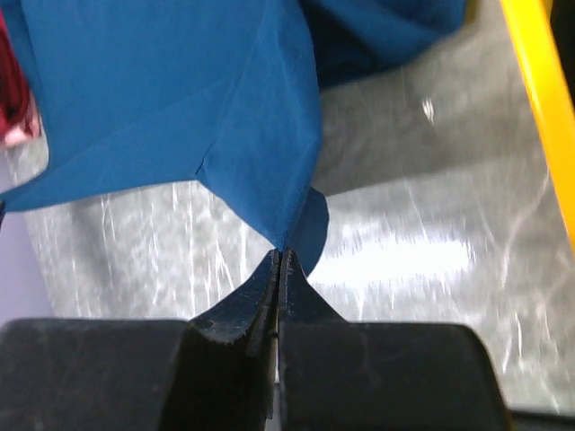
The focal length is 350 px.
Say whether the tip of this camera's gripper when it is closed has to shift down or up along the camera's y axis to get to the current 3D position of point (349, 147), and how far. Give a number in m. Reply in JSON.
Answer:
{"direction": "up", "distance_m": 0.066}

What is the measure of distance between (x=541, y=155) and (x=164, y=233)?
0.370 meters

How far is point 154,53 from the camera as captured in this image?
0.359m

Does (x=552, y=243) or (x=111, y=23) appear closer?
(x=552, y=243)

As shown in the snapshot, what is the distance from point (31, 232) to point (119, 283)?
34.5cm

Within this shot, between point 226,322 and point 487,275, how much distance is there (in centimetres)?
19.2

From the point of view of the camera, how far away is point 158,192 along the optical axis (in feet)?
1.331

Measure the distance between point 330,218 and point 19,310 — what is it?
77.3cm

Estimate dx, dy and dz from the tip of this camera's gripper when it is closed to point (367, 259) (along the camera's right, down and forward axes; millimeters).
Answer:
(59, 16, 112)

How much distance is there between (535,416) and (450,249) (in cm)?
11.3

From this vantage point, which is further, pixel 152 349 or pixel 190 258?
pixel 190 258

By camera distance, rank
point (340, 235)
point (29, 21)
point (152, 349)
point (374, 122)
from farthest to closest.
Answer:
point (29, 21), point (340, 235), point (374, 122), point (152, 349)

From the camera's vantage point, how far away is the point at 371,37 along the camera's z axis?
0.708ft

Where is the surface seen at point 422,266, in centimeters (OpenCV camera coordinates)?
(8.6, 3.5, 23.7)

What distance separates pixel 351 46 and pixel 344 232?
0.425 feet

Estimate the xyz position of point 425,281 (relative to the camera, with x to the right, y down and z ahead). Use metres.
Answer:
(0.088, 0.046, 0.238)

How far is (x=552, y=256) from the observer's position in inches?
7.58

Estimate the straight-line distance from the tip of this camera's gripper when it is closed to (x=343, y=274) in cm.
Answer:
13.8

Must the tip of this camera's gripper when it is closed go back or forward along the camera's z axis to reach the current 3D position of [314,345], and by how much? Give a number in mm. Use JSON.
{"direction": "back", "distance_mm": 117}

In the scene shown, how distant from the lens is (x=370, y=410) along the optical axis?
1.13 inches

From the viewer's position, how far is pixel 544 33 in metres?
0.128

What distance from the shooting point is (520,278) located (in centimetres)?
20.4

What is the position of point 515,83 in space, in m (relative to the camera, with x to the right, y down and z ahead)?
(0.118, -0.069, 0.187)

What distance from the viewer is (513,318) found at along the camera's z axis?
0.210 meters

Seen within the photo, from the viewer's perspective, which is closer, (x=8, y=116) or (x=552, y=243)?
(x=552, y=243)

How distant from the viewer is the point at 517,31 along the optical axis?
13.2 cm

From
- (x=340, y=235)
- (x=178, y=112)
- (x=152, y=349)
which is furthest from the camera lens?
(x=178, y=112)
